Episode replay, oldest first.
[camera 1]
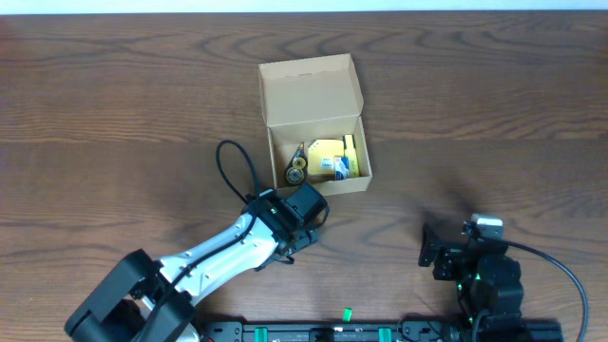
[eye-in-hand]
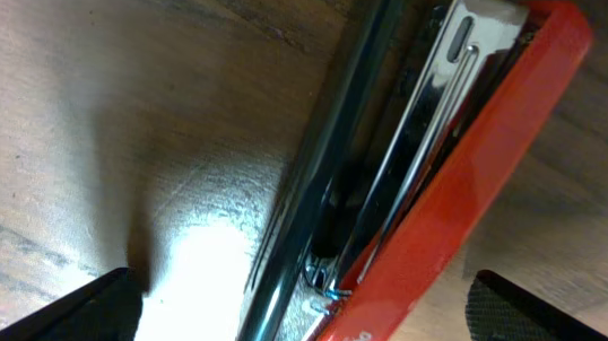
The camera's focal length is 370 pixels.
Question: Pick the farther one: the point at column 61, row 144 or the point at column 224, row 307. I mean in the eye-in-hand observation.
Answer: the point at column 224, row 307

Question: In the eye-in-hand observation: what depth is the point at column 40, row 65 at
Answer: 2.9 in

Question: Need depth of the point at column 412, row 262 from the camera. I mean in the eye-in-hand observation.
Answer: 2.9 in

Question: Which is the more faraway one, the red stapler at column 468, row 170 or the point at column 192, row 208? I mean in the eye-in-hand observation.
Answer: the point at column 192, row 208

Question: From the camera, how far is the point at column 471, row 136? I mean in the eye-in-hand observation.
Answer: 2.6 in

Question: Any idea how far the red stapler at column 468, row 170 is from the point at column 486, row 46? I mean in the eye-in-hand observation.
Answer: 0.9 in

